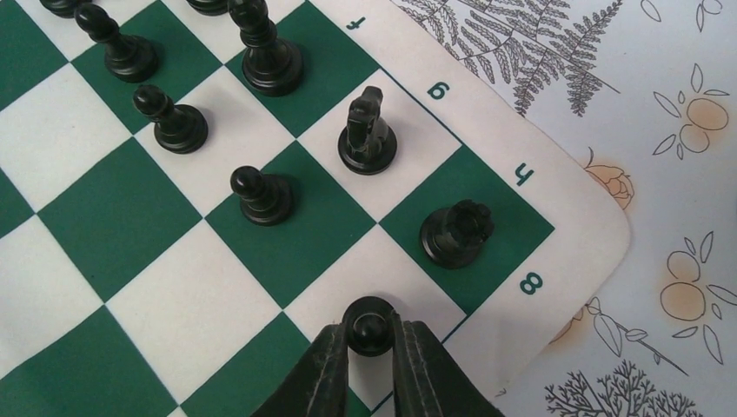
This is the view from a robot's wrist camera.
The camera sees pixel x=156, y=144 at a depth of 118 mm.
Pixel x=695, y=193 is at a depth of 114 mm.
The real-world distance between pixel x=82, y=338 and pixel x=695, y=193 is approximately 187 mm.
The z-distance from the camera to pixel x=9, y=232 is 112 mm.
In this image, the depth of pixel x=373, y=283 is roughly 107 mm.
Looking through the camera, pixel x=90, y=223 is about 112 mm away.
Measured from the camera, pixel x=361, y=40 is 125 mm away.
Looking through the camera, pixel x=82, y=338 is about 105 mm away.
